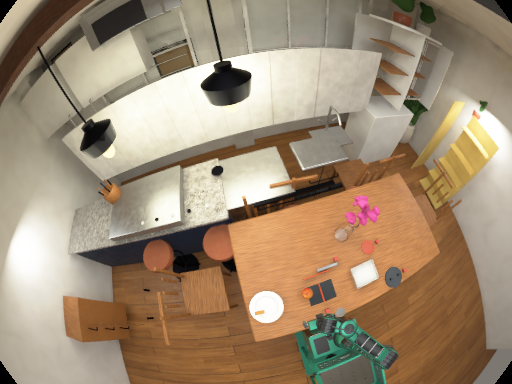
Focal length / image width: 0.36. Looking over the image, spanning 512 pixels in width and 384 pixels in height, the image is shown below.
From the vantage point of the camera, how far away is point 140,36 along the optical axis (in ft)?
3.696

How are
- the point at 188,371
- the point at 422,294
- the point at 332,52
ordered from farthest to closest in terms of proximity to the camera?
the point at 422,294, the point at 188,371, the point at 332,52

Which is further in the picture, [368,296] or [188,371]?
[188,371]

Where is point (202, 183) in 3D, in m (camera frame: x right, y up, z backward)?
(-0.504, 0.080, -1.690)

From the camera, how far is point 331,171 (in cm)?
269.8

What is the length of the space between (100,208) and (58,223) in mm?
752

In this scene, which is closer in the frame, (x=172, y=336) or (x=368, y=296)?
(x=368, y=296)

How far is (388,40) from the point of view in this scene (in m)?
1.469

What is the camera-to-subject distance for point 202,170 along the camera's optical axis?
5.815 feet

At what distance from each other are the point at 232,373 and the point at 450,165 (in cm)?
425.0

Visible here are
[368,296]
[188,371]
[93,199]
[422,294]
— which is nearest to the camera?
[368,296]

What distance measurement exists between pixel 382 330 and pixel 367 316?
0.335 m

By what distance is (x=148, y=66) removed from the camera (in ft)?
4.443

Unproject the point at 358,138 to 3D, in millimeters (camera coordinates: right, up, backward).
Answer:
(1497, 781, -2336)

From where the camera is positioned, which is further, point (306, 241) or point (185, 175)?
point (185, 175)

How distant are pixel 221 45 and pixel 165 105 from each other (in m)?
1.007

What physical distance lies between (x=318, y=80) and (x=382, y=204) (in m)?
1.399

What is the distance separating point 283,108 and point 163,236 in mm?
1788

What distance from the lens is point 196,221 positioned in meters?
1.494

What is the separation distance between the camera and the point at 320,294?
122.3cm

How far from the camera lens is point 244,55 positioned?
1.230 m

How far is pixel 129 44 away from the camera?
1019 mm

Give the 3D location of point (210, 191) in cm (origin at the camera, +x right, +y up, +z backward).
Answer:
(-41.1, 0.5, -163.4)
